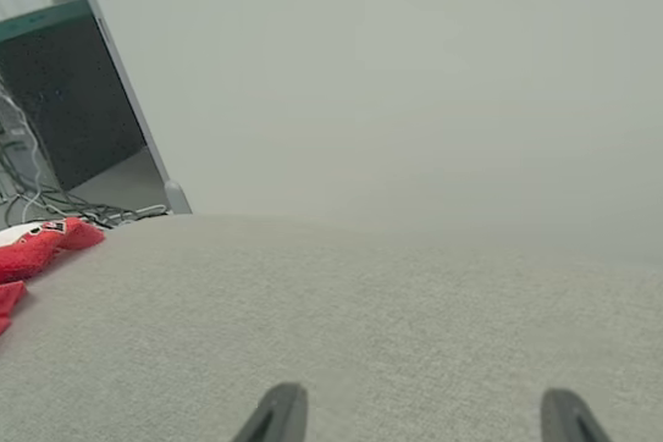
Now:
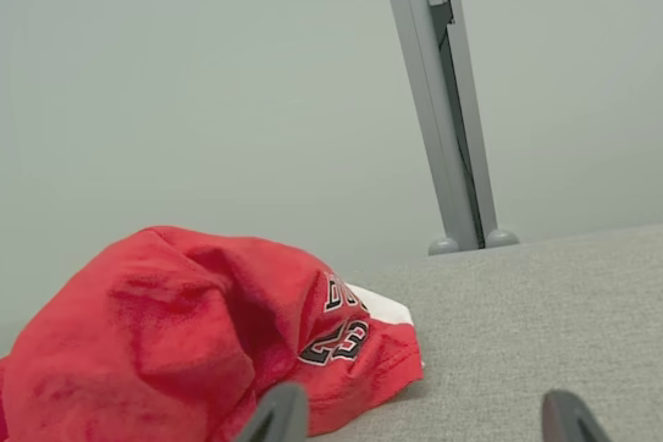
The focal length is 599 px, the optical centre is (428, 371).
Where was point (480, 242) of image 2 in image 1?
out of view
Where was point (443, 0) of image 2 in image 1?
out of view
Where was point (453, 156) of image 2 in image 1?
out of view
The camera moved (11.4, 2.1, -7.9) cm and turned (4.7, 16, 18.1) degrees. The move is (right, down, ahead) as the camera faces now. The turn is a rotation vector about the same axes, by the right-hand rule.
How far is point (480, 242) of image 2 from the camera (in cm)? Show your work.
Same point in image 1: out of view, so can't triangulate
Depth ≈ 74.3 cm
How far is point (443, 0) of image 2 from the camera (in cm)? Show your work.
Same point in image 1: out of view, so can't triangulate
Depth ≈ 57.6 cm
